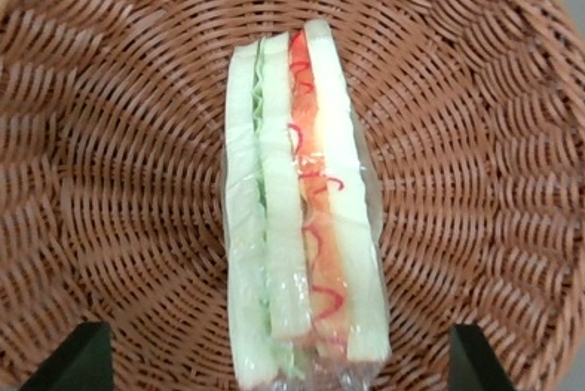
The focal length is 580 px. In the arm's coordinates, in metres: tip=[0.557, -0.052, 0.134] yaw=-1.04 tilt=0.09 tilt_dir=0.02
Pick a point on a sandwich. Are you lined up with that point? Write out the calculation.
Sandwich: pixel (299, 217)
Where the gripper would land: (285, 322)
Gap right in the picture ≈ 0.005 m
Gap up in the picture ≈ 0.026 m
Picture right, in the arm's axes = (cos(yaw), sin(yaw)) = (cos(-1.04), sin(-1.04)) = (0.506, -0.862)
Picture up, in the arm's axes = (-sin(yaw), cos(yaw)) = (0.862, 0.506)
Move = gap right · picture right + gap up · picture up = 0.005 · (0.506, -0.862) + 0.026 · (0.862, 0.506) = (0.025, 0.009) m
Target = tip + move = (0.557, -0.052) + (0.025, 0.009) = (0.582, -0.043) m
Distance to move = √(0.025² + 0.009²) = 0.027 m
Lined up (within 0.02 m)? 0.027 ≥ 0.02, so no
